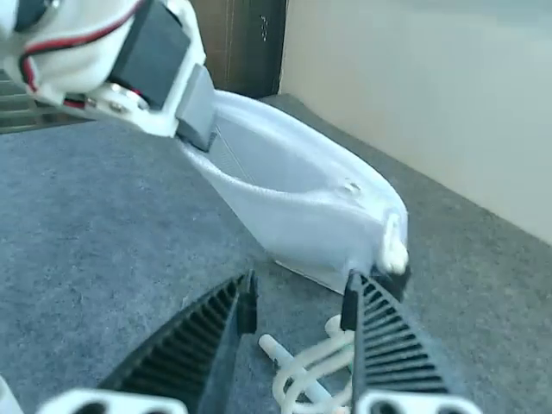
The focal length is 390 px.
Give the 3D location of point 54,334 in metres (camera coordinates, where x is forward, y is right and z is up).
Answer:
(0.285, -0.170, -0.093)

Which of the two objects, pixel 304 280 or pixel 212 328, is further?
pixel 304 280

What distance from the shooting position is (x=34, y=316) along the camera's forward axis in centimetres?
29.5

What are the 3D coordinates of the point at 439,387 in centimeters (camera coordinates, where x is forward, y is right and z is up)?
(7.8, 3.0, -3.6)

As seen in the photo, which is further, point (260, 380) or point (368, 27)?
point (368, 27)

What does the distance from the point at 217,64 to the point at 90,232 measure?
0.503m

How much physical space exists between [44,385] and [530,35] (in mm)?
567

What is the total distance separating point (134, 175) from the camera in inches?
18.75

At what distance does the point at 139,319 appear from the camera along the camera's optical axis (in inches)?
12.03

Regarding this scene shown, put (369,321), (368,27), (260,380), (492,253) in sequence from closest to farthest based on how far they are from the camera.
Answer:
(369,321)
(260,380)
(492,253)
(368,27)

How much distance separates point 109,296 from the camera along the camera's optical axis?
319 millimetres

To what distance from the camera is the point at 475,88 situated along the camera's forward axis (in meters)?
0.504

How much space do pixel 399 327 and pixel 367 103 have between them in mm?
594

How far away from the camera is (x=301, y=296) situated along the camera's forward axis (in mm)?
345

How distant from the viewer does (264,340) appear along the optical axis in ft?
0.975

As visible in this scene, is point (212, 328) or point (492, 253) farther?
point (492, 253)

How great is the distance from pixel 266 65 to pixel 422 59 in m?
0.353

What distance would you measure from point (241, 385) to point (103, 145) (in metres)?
0.395

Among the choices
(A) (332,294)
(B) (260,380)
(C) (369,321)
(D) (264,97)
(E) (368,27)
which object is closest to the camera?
(C) (369,321)

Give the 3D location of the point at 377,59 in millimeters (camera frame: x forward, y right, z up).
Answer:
(613, 143, 233)

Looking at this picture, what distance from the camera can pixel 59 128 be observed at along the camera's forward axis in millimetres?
553

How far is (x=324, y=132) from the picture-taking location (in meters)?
0.669

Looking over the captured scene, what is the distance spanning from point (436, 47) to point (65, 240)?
0.511 m
